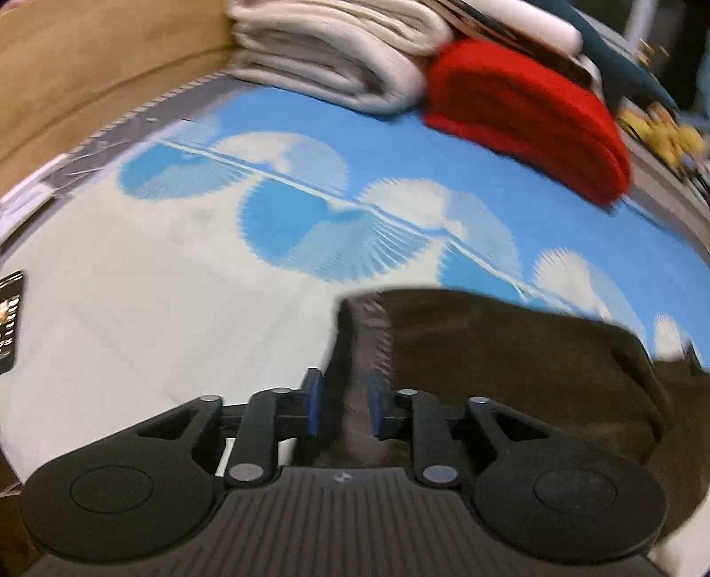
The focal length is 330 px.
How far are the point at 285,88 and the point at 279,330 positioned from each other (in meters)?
0.746

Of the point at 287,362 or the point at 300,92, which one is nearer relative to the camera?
the point at 287,362

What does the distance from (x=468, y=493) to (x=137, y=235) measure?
1.759ft

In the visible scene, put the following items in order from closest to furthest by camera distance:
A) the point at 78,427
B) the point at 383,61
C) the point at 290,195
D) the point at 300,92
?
the point at 78,427
the point at 290,195
the point at 383,61
the point at 300,92

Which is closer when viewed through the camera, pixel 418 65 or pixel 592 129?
pixel 592 129

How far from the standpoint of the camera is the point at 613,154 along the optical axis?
0.556 m

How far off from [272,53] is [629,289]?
1.049 m

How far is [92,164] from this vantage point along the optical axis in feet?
1.743

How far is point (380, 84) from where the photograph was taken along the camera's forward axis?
66.6 cm

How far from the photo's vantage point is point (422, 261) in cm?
45.6

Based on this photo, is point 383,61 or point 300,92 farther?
point 300,92

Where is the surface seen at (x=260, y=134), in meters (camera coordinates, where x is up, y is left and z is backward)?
(0.345, 0.188, -0.626)

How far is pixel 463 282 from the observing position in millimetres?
444

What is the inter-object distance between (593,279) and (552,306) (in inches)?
6.25

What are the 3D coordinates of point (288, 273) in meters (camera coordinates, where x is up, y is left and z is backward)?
(0.030, 0.078, -0.419)

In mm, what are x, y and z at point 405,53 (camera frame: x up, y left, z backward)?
(602, -140, -646)

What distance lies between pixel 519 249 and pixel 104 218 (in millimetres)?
722

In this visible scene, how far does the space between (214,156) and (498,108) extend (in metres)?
0.640

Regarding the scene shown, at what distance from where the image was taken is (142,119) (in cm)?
63.9

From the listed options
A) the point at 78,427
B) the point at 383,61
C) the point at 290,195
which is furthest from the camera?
the point at 383,61

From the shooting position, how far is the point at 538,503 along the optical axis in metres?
0.046

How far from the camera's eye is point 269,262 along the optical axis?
1.404 ft

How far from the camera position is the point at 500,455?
6.4 cm
